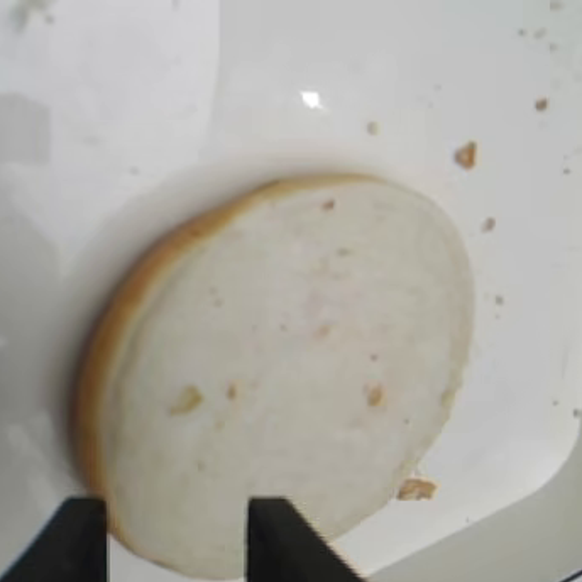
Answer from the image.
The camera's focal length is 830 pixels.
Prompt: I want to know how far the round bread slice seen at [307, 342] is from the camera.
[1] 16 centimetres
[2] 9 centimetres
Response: [1] 16 centimetres

